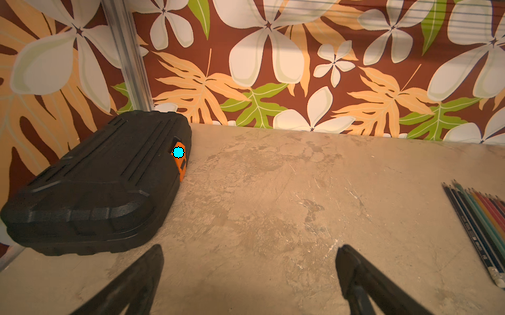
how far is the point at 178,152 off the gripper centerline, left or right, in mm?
left: 112 millimetres

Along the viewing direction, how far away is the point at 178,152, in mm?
274 millimetres

